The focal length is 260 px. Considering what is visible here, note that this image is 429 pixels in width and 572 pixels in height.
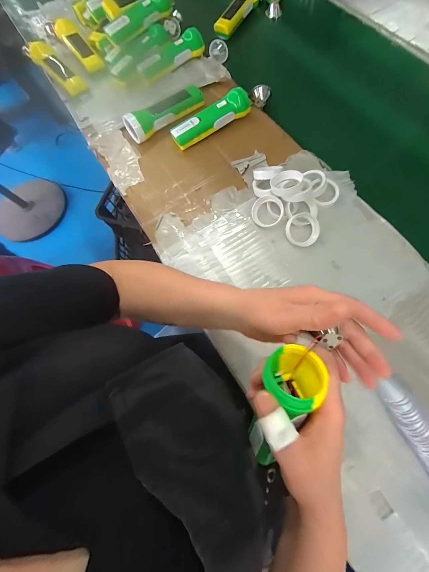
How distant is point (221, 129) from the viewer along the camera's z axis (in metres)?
0.488

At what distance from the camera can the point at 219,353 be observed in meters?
0.386

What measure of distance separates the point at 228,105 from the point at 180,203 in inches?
8.48

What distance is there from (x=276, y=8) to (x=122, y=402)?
941 mm

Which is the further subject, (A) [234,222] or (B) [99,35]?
(B) [99,35]

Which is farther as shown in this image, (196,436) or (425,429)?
(425,429)

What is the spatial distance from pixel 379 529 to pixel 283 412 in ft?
0.832

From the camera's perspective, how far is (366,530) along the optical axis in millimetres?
308

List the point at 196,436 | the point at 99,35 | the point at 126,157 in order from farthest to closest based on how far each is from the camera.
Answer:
the point at 99,35 → the point at 126,157 → the point at 196,436

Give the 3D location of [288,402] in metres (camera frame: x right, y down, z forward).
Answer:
(0.057, 0.085, 0.199)

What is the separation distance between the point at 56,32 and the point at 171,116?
0.432 metres

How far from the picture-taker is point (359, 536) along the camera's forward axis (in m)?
0.308

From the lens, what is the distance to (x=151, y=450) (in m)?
0.200

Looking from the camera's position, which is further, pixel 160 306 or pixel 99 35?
pixel 99 35

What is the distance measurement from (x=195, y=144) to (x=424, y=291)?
0.476m

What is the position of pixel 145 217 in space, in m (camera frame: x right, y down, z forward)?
(-0.118, -0.128, 0.461)

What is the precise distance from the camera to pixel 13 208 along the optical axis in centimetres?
137.4

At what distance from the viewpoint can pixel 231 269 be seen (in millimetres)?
408

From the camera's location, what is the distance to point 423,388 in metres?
0.323

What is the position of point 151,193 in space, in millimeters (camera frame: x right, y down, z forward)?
(-111, -176, 470)

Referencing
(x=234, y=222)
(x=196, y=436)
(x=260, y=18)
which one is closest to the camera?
(x=196, y=436)

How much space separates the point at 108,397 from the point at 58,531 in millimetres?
65

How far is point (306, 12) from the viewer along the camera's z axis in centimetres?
70.1
